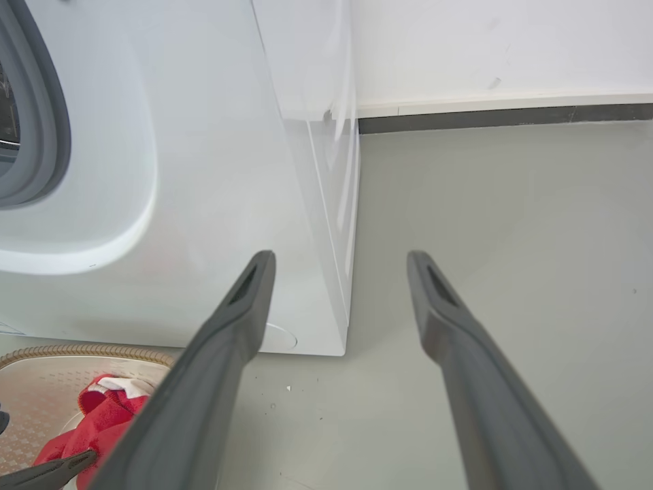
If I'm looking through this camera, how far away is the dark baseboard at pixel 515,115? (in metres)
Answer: 0.758 metres
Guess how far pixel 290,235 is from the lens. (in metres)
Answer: 0.265 metres
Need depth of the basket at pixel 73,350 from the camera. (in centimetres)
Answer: 38.8 centimetres
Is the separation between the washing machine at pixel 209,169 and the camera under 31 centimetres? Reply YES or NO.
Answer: YES
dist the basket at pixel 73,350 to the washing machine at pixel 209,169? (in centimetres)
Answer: 32.5 centimetres
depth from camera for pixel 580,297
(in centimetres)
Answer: 48.9 centimetres
